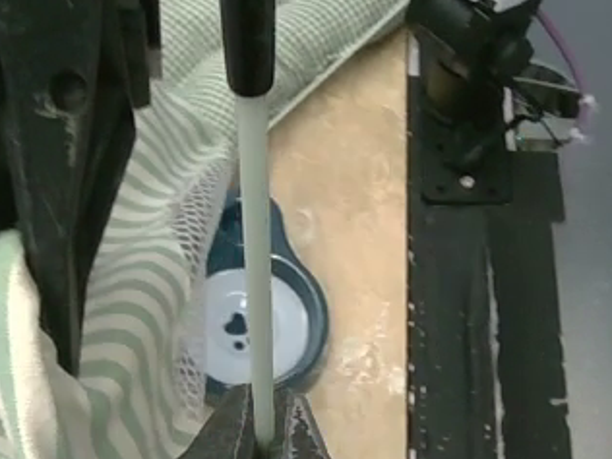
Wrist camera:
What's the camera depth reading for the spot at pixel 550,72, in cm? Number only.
66.1
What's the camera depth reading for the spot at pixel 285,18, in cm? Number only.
62.9
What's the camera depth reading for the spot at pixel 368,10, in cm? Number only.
64.8
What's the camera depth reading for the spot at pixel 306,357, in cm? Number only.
52.1
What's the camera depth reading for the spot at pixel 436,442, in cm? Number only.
51.3
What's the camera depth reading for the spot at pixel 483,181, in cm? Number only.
60.4
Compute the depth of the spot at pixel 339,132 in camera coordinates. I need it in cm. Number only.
64.1
